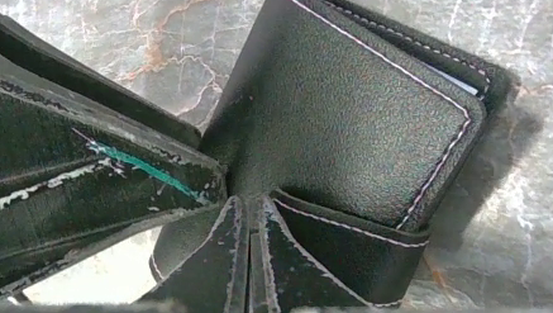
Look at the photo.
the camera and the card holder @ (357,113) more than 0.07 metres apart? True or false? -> true
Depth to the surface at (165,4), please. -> 21.4 centimetres from the camera.
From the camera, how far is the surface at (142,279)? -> The depth is 21.4 centimetres.
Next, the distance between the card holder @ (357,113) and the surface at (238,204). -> Looks like 3.7 centimetres.
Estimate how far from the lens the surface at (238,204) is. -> 13.6 centimetres.
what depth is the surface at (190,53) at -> It's roughly 20.3 centimetres from the lens.
